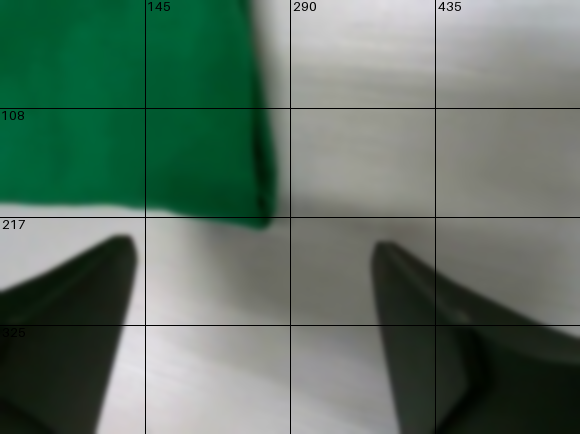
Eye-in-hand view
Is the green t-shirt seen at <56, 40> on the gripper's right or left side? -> It's left for the green t-shirt seen at <56, 40>.
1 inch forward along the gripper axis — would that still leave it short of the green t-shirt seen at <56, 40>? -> Yes
